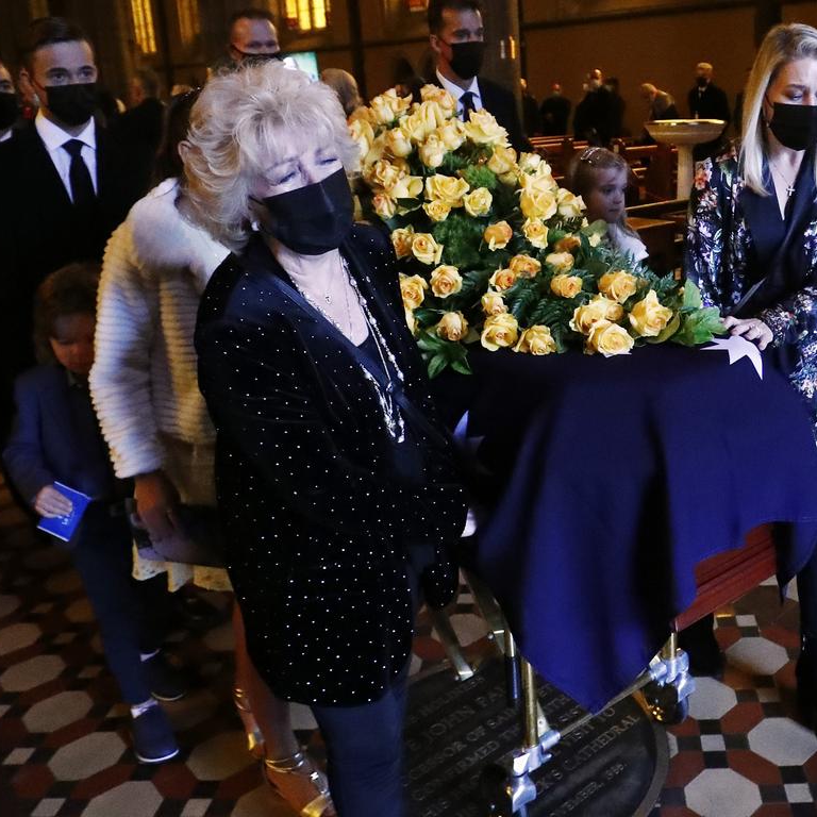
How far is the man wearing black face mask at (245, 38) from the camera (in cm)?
327.3
